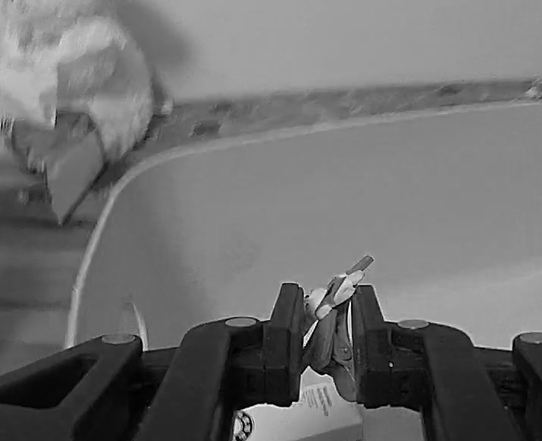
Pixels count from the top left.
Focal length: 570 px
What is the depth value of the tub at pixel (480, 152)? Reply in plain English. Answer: Roughly 29.3 centimetres.
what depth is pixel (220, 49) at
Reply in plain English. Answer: It's 60.8 centimetres away.
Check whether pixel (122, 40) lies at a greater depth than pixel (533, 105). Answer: Yes.
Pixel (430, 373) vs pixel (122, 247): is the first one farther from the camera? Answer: No.
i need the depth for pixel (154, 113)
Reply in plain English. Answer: Pixel (154, 113) sits about 61.6 centimetres away.
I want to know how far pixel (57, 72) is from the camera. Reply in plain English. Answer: 46.3 centimetres.
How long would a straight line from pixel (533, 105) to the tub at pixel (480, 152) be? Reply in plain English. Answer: approx 4.0 centimetres
